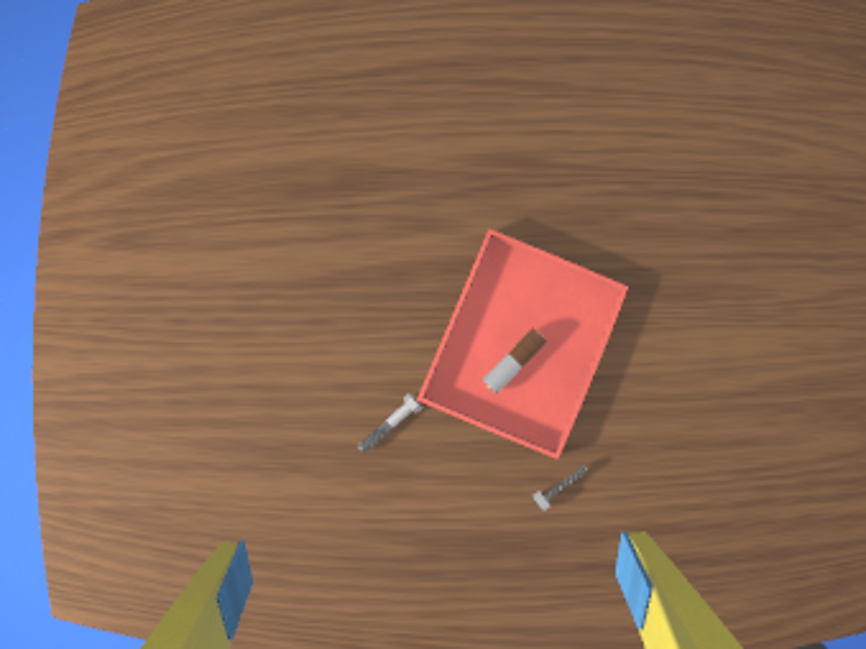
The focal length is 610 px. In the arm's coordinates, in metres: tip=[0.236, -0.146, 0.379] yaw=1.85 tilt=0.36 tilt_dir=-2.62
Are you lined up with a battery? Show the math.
Battery: at (514, 361)
Where the gripper would land: (468, 430)
Offset right in the picture ≈ 0.033 m
Offset up in the picture ≈ 0.048 m
Picture right, in the arm's axes = (cos(yaw), sin(yaw)) = (cos(1.85), sin(1.85)) = (-0.276, 0.961)
Picture up, in the arm's axes = (-sin(yaw), cos(yaw)) = (-0.961, -0.276)
Move = offset right × picture right + offset up × picture up = 0.033 × (-0.276, 0.961) + 0.048 × (-0.961, -0.276) = (-0.055, 0.018) m
Goal = tip + move = (0.236, -0.146) + (-0.055, 0.018) = (0.181, -0.128) m
Length of the move = √((-0.055)² + 0.018²) = 0.058 m
Lined up (within 0.02 m)? 0.058 ≥ 0.02, so no
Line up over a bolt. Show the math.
Bolt: at (392, 422)
Where the gripper would land: (468, 430)
Offset right in the picture ≈ -0.053 m
Offset up in the picture ≈ 0.007 m
Picture right, in the arm's axes = (cos(yaw), sin(yaw)) = (cos(1.85), sin(1.85)) = (-0.276, 0.961)
Picture up, in the arm's axes = (-sin(yaw), cos(yaw)) = (-0.961, -0.276)
Move = offset right × picture right + offset up × picture up = -0.053 × (-0.276, 0.961) + 0.007 × (-0.961, -0.276) = (0.008, -0.053) m
Goal = tip + move = (0.236, -0.146) + (0.008, -0.053) = (0.244, -0.199) m
Length of the move = √(0.008² + (-0.053)²) = 0.054 m
Lined up to begin with (within 0.02 m)? 0.054 ≥ 0.02, so no
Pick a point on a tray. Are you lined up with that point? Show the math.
Tray: at (494, 328)
Where the gripper would land: (468, 430)
Offset right in the picture ≈ 0.020 m
Offset up in the picture ≈ 0.072 m
Picture right, in the arm's axes = (cos(yaw), sin(yaw)) = (cos(1.85), sin(1.85)) = (-0.276, 0.961)
Picture up, in the arm's axes = (-sin(yaw), cos(yaw)) = (-0.961, -0.276)
Move = offset right × picture right + offset up × picture up = 0.020 × (-0.276, 0.961) + 0.072 × (-0.961, -0.276) = (-0.075, -0.001) m
Goal = tip + move = (0.236, -0.146) + (-0.075, -0.001) = (0.161, -0.147) m
Length of the move = √((-0.075)² + (-0.001)²) = 0.075 m
Lined up (within 0.02 m)? 0.075 ≥ 0.02, so no
